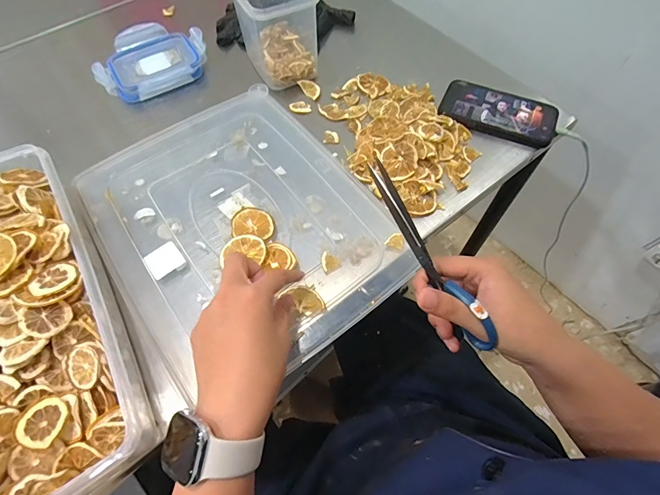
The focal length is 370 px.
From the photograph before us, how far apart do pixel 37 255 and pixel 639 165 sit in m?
1.100

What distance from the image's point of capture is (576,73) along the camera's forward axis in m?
0.935

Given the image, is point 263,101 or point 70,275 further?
point 263,101

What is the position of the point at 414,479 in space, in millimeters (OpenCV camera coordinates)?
(71, 196, 307)

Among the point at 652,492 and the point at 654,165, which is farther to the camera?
the point at 654,165

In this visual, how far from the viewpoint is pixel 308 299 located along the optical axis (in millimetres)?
379

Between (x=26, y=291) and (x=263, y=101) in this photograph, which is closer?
(x=26, y=291)

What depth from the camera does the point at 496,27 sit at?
1088 millimetres

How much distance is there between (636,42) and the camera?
0.785 m

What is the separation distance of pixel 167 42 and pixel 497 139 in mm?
508

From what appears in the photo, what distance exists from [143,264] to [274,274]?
0.177 m

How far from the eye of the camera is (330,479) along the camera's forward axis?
43.1 centimetres

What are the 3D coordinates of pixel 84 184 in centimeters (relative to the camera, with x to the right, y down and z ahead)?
(-30.0, -7.8, 45.8)

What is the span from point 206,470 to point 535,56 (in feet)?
4.092

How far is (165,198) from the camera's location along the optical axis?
44.7cm

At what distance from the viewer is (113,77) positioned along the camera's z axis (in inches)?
21.08

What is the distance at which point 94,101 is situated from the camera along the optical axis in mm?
545

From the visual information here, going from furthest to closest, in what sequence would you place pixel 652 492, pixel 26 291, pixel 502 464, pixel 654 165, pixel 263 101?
pixel 654 165
pixel 263 101
pixel 26 291
pixel 502 464
pixel 652 492

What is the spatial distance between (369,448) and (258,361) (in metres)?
0.262

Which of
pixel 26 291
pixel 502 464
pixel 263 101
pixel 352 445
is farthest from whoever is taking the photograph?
pixel 263 101

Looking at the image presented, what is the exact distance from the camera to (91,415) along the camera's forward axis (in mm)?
312

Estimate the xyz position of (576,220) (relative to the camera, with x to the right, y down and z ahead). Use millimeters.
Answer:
(666, -74, 980)

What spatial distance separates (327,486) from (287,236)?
0.294 metres
